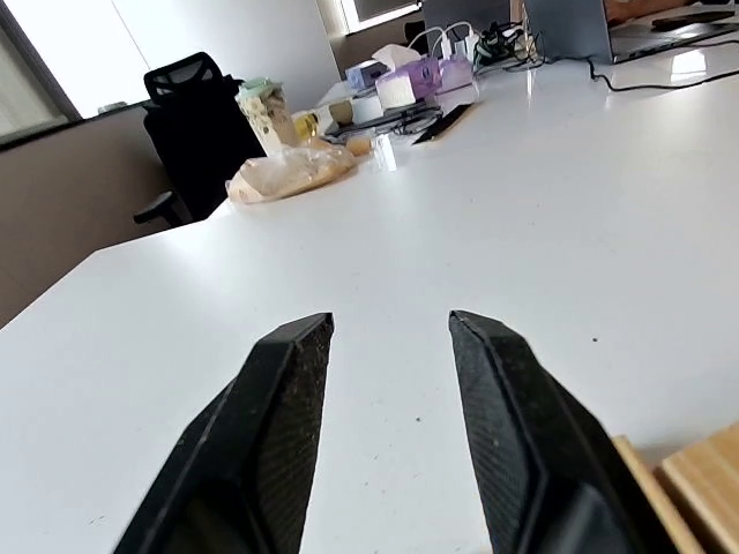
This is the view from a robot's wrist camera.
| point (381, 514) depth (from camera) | 155 millimetres |
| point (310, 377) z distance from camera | 79 millimetres |
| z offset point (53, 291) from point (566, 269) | 249 millimetres |
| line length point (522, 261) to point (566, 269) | 33 millimetres |
